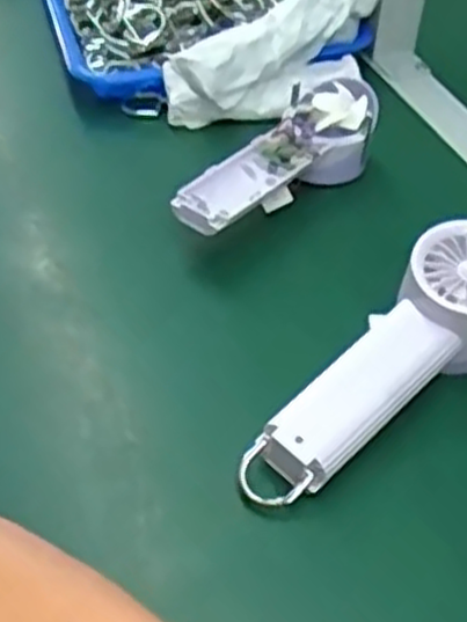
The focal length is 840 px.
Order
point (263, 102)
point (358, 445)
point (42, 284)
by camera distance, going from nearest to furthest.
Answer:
point (358, 445), point (42, 284), point (263, 102)

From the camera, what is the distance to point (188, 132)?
67.0cm

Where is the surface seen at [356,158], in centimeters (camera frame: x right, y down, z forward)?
(8.5, -10.6, 61.1)

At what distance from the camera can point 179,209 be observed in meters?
0.54

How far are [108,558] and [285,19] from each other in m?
0.47

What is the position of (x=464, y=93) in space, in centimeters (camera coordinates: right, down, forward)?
(29.2, -27.5, 113.0)

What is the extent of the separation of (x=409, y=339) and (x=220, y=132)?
296 mm

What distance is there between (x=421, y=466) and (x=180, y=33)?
1.455ft

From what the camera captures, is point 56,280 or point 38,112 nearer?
point 56,280

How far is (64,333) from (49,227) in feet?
0.35

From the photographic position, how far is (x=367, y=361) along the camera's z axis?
43.8cm

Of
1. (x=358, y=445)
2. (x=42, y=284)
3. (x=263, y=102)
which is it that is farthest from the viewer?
(x=263, y=102)

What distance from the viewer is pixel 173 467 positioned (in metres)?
0.45

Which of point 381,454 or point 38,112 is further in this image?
point 38,112

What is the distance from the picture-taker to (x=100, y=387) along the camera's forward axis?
0.48 metres

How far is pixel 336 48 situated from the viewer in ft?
2.35

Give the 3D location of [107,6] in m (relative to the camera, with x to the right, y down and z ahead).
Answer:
(-0.111, -0.263, 0.755)

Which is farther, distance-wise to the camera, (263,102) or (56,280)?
(263,102)

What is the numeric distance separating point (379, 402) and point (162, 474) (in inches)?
4.65

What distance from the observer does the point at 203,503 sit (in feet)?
1.40

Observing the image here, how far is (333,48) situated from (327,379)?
0.37 metres

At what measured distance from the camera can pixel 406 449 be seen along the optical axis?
447mm

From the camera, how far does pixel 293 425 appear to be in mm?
419
